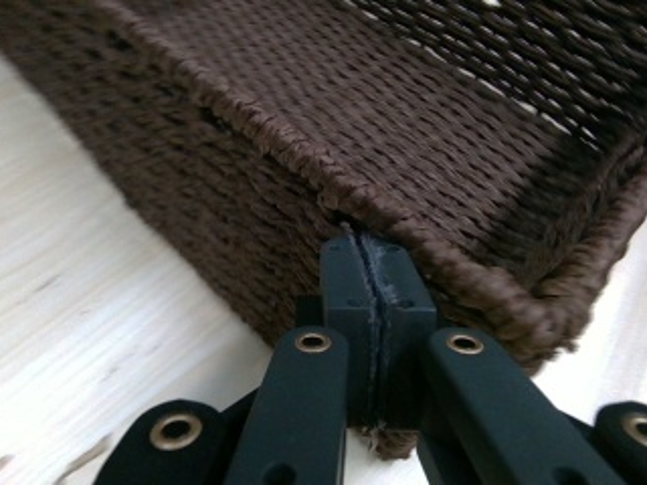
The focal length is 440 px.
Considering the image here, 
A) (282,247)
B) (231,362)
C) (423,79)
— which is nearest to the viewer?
(282,247)

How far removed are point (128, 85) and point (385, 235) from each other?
0.14 metres

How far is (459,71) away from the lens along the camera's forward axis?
0.34m

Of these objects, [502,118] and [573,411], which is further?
[502,118]

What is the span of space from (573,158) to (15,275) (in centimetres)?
33.8

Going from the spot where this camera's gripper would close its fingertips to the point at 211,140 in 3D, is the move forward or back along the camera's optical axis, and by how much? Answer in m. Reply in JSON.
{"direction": "forward", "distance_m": 0.046}

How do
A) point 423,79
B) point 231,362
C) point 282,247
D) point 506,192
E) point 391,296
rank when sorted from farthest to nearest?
1. point 423,79
2. point 506,192
3. point 231,362
4. point 282,247
5. point 391,296

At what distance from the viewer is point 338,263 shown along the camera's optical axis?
92mm

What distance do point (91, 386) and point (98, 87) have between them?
138mm

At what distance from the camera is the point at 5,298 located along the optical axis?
207 mm

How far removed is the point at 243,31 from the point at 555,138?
244 millimetres

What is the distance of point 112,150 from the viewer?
0.23 metres

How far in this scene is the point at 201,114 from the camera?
15.4cm

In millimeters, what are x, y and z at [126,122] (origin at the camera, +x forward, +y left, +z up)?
(201, 91, 56)

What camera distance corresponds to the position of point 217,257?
198 millimetres

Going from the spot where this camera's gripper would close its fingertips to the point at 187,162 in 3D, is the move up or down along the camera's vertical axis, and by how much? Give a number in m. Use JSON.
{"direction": "up", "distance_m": 0.039}

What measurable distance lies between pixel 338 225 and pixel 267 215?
44 mm

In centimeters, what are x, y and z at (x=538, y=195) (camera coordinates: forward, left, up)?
(27.3, -13.4, 3.0)

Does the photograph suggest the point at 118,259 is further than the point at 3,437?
Yes

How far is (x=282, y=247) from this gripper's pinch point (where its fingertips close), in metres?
0.05

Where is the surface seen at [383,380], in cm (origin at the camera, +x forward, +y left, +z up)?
(8.0, -1.1, -2.5)

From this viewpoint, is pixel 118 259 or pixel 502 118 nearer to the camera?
pixel 118 259

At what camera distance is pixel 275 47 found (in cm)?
33.2

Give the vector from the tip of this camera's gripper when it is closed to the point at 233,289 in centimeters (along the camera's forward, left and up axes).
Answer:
(9.0, 5.1, -1.6)

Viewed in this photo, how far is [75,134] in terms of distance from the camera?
0.26m

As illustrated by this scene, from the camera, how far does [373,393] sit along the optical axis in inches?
3.23

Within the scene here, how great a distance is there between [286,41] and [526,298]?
0.31 metres
